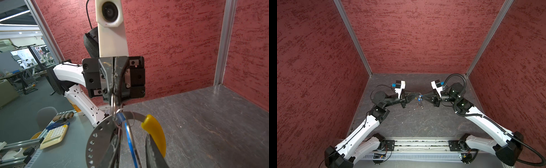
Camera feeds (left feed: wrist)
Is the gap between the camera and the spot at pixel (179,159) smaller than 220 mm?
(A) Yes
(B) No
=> B
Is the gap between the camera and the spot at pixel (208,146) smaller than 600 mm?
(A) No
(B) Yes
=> B
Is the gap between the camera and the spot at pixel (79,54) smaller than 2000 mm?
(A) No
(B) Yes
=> B
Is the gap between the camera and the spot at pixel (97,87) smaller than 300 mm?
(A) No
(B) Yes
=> B
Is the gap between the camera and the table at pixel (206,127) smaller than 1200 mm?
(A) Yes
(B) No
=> A
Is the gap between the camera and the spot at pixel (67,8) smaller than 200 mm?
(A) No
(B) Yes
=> A
